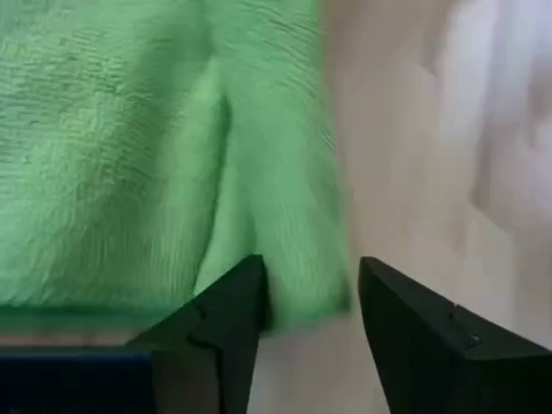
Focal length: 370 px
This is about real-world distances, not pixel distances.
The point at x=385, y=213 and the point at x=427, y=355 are 100mm apart.
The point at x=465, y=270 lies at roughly 183mm from the camera.
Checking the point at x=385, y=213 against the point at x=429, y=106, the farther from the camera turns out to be the point at x=429, y=106.
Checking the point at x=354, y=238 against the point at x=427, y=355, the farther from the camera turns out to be the point at x=354, y=238.
